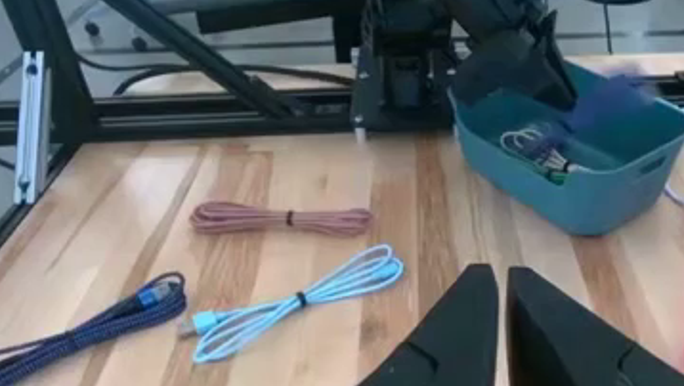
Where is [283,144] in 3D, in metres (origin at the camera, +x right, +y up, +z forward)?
(-0.059, 0.053, 0.692)

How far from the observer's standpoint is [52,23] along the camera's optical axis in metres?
0.658

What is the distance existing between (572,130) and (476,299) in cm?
58.9

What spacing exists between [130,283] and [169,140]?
22.8cm

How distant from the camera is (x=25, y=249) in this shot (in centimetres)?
58.8

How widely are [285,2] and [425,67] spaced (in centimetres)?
33.5

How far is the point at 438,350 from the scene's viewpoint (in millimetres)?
72

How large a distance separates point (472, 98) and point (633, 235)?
191 millimetres

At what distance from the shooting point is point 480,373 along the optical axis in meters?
0.066

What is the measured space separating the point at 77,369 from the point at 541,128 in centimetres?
47.3

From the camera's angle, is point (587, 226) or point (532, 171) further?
point (532, 171)

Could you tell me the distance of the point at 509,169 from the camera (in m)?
0.546

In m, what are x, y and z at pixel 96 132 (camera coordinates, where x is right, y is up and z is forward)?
(-0.263, 0.066, 0.730)

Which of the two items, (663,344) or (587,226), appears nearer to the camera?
(663,344)

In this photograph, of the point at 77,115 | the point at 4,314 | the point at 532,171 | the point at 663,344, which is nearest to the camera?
the point at 663,344

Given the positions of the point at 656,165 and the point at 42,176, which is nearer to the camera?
the point at 656,165

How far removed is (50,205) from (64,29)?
179mm

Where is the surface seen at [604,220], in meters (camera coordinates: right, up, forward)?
(0.221, -0.023, 0.497)

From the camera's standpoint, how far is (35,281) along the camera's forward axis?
0.552 meters

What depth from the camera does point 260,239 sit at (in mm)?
563

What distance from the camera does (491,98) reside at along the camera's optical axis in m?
0.629

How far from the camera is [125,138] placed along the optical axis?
72.8 cm

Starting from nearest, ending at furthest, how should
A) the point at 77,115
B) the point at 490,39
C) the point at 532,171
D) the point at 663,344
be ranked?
the point at 663,344 → the point at 490,39 → the point at 532,171 → the point at 77,115
